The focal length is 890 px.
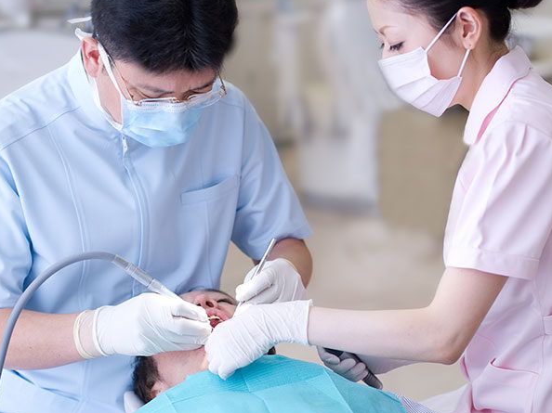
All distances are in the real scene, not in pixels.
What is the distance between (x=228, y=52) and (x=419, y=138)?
2.96 metres

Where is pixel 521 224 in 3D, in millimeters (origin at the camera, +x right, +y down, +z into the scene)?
(342, 25, 1239)

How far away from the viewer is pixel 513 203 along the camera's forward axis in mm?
1235

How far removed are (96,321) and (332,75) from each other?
4288 mm

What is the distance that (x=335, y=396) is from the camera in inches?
53.8

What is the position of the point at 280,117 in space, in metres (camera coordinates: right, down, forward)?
(0.03, -0.57, 5.68)

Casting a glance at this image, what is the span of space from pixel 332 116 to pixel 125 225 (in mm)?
4071

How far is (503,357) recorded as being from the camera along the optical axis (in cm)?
137

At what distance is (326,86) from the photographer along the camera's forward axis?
18.7 feet

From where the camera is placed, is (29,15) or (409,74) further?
(29,15)

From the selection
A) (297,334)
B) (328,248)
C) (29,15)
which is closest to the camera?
(297,334)

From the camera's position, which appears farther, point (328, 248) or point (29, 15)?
point (328, 248)

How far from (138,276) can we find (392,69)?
1.72 feet

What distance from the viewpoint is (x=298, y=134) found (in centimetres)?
553

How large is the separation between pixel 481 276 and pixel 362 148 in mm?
3673

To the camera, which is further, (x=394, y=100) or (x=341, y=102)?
(x=341, y=102)

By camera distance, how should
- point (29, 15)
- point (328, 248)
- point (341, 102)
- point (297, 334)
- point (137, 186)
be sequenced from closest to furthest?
point (297, 334), point (137, 186), point (29, 15), point (328, 248), point (341, 102)

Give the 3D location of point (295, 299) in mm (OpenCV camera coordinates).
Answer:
(35, 169, 1611)

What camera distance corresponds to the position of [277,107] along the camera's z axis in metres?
5.70

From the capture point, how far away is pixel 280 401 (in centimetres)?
134

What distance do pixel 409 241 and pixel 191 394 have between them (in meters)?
2.77

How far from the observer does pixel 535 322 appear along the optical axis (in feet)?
4.37

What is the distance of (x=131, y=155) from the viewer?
1558mm
